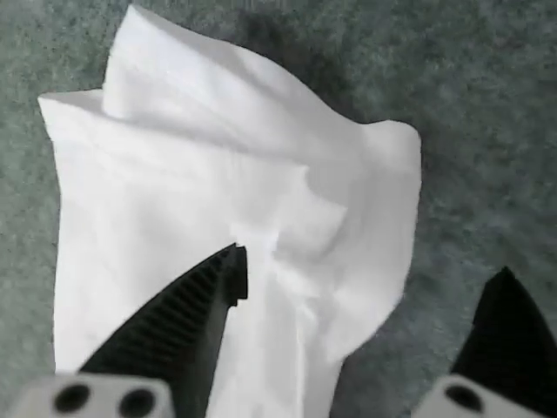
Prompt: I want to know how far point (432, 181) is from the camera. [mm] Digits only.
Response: 144

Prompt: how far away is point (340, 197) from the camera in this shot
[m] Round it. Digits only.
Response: 0.14

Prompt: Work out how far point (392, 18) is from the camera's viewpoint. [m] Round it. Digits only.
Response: 0.14

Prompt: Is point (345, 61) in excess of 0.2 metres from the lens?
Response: nope

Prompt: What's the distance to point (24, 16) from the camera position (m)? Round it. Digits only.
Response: 0.20

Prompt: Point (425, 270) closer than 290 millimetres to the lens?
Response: yep

